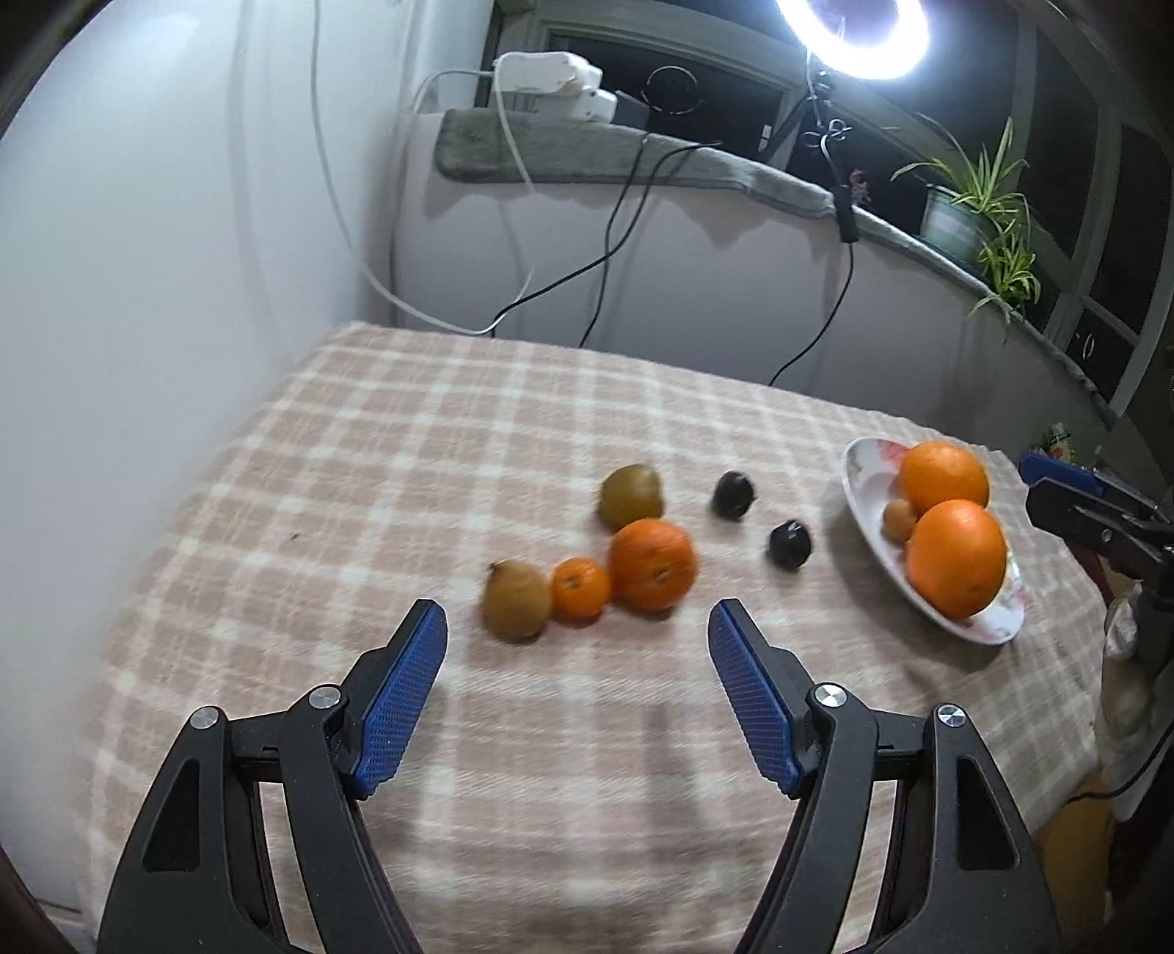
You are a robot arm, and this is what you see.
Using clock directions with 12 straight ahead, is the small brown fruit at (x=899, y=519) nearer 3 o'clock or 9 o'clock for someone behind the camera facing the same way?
3 o'clock.
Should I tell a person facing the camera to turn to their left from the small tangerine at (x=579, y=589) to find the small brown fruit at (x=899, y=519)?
Yes.
